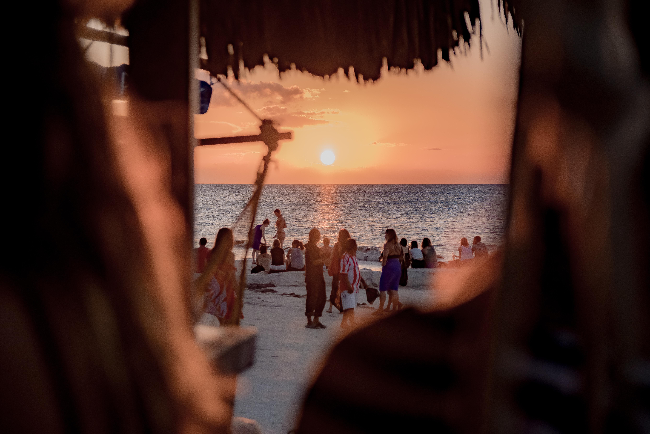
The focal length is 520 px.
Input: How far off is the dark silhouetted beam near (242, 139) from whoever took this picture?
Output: about 4.4 metres
